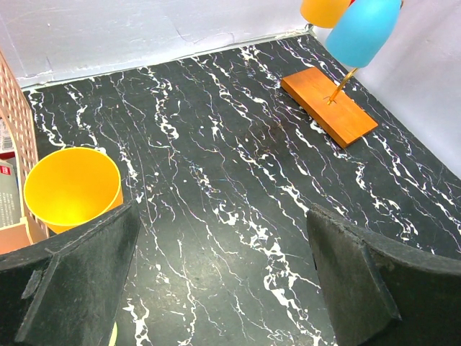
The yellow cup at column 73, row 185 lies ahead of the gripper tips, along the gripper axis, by 11.1 centimetres.
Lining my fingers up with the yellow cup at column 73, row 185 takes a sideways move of 17.0 centimetres to the left.
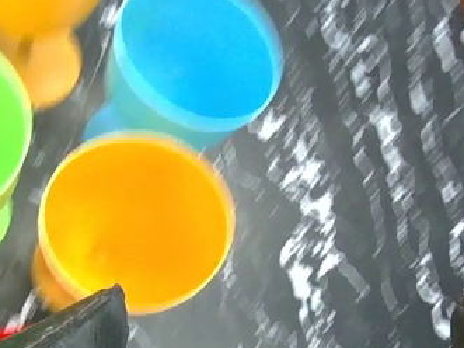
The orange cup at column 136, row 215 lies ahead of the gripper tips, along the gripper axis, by 12.6 centimetres.
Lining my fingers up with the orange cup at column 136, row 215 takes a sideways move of 8.7 centimetres to the left.
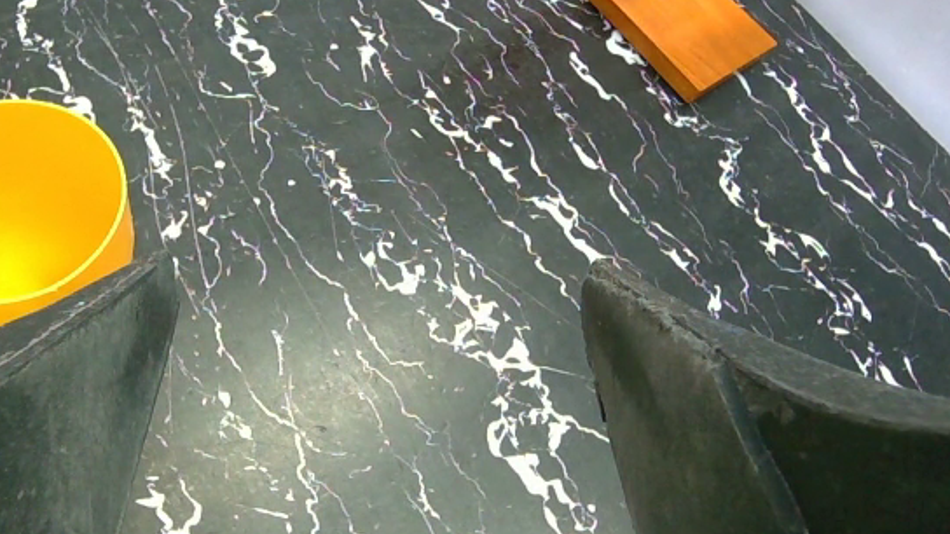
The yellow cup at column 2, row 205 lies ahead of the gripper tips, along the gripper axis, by 10.6 centimetres.
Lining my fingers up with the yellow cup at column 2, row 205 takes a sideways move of 16.8 centimetres to the left.
